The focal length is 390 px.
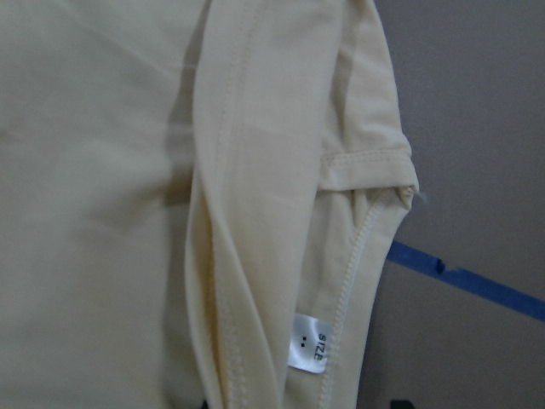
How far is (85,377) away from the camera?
0.441 ft

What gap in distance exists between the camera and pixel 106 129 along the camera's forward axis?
16.0cm

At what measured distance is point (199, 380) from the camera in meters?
0.14

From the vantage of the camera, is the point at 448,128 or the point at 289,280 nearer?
the point at 289,280

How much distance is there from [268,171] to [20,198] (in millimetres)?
94

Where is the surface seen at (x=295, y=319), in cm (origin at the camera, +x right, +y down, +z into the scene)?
(0.9, 4.7, 15.8)

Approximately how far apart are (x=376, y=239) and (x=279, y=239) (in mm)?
47

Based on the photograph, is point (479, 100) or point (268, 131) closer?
point (268, 131)

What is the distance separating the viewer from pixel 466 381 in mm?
176

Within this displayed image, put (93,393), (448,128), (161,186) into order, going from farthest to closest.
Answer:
(448,128), (161,186), (93,393)

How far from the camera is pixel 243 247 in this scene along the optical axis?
0.16 m

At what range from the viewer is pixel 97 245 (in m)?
0.15

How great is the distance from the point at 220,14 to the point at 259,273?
0.12m

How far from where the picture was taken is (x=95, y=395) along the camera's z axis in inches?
5.28

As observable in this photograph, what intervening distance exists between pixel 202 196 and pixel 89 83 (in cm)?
6.8

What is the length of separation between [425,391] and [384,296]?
0.04 meters

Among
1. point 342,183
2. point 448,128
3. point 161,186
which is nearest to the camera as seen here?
point 161,186

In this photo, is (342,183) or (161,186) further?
(342,183)

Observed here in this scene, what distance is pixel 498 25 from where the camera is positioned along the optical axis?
0.25 m

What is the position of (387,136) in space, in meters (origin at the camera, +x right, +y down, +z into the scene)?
(0.054, -0.032, 0.187)

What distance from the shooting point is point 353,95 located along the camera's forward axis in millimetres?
193

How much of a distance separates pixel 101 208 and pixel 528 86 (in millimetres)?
248

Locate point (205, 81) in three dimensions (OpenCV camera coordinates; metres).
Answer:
(-0.030, -0.054, 0.174)
